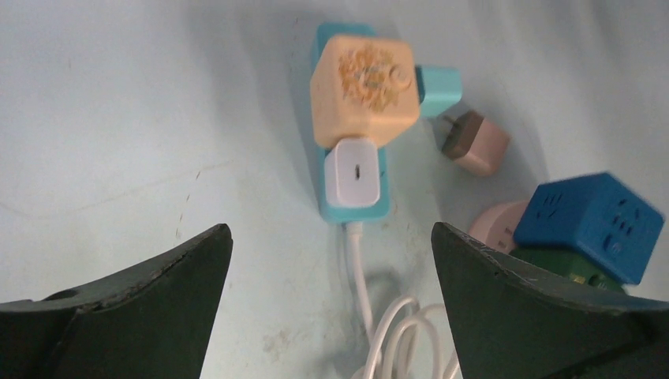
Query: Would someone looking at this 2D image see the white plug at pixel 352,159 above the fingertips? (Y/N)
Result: Y.
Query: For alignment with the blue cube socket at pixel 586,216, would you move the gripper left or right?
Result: Right!
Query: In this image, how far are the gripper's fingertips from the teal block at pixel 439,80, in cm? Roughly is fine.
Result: Approximately 15 cm.
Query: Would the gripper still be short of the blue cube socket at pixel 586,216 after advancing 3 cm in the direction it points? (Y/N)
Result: Y
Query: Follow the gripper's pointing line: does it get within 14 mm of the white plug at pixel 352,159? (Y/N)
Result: N
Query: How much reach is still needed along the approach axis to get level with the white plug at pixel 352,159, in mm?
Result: Close to 68 mm.
